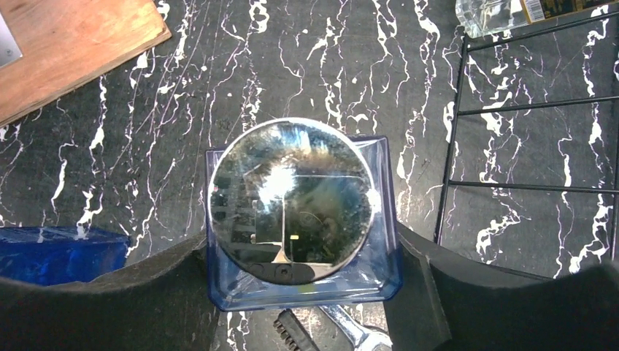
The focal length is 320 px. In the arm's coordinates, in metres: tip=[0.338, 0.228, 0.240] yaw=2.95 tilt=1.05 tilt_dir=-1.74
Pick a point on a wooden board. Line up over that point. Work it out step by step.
Wooden board: pixel (78, 36)
Going straight down, the gripper lands at: (293, 216)
Offset right in the picture ≈ -0.283 m
Offset up in the picture ≈ 0.237 m
Picture right, in the arm's axes = (cos(yaw), sin(yaw)) = (cos(2.95), sin(2.95)) = (-0.982, 0.190)
Picture up, in the arm's axes = (-sin(yaw), cos(yaw)) = (-0.190, -0.982)
Move = offset right · picture right + offset up · picture up = -0.283 · (-0.982, 0.190) + 0.237 · (-0.190, -0.982) = (0.233, -0.287) m
Target = tip + move = (0.338, 0.228) + (0.233, -0.287) = (0.571, -0.059) m
Length of the move = √(0.233² + (-0.287)²) = 0.370 m
Lined up already (within 0.02 m)? 0.370 ≥ 0.02, so no
